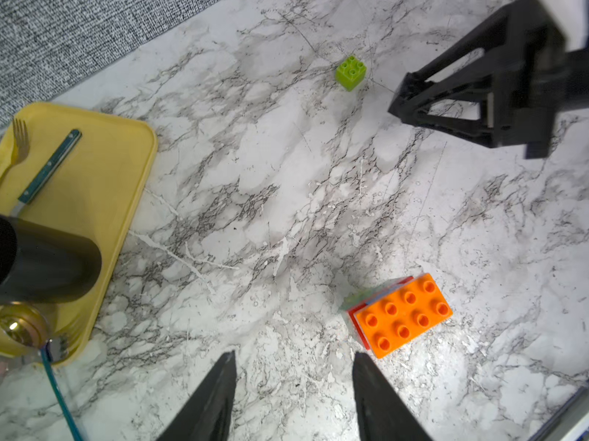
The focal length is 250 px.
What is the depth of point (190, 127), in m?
0.345
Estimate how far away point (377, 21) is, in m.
0.382
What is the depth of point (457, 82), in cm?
17.5
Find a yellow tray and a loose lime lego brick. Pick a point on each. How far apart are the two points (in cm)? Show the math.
Yellow tray: pixel (100, 160), depth: about 33.0 cm
Loose lime lego brick: pixel (351, 72), depth: about 33.9 cm
Difference across the image: about 35.8 cm
Depth difference = 33.9 - 33.0 = 0.9 cm
Distance = sqrt(difference across the image^2 + depth difference^2) = sqrt(35.8^2 + 0.9^2) = 35.8 cm
